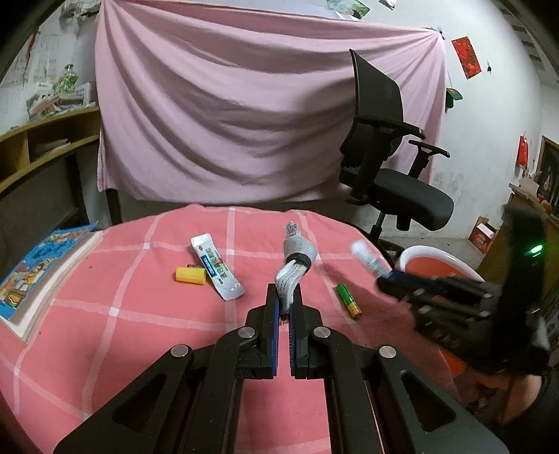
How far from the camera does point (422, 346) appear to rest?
0.504 ft

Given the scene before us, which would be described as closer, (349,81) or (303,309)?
(303,309)

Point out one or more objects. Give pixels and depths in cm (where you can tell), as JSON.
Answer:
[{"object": "colourful book", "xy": [38, 266]}, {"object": "yellow cap", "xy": [190, 275], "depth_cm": 18.6}, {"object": "green battery", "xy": [348, 300], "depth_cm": 19.6}, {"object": "pink checked table", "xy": [140, 314], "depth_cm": 14.0}, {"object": "hanging pink sheet", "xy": [244, 122], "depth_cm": 79.0}, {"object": "black office chair", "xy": [395, 175]}]

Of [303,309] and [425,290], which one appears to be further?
[425,290]

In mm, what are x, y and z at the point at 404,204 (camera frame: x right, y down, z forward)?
(366, -92, 557)

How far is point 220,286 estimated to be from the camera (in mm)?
188

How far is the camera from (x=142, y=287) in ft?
0.54

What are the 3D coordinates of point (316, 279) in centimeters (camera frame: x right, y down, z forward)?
(3.8, 4.6, 22.4)

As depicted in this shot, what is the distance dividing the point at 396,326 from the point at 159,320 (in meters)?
0.21

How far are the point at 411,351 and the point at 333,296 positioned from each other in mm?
98

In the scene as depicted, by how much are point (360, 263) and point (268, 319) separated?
8.03 inches

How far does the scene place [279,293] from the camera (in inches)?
4.17

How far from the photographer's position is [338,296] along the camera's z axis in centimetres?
20.6

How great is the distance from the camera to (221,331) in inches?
5.85

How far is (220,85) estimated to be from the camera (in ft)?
2.24

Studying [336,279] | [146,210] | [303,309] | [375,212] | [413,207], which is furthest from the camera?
[375,212]

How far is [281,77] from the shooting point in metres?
0.73

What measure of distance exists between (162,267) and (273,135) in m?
0.81
